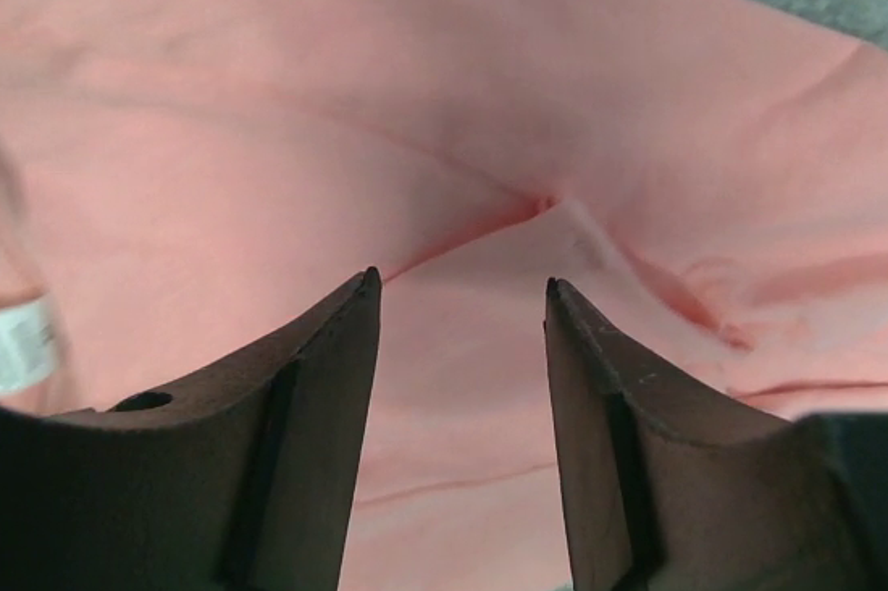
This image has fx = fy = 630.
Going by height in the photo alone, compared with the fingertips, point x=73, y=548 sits lower.
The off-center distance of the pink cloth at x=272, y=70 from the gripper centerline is 5 cm to the left.
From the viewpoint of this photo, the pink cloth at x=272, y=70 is 16 cm away.
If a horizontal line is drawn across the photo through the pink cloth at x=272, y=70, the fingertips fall below it.
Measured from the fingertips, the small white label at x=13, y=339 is 12 cm away.
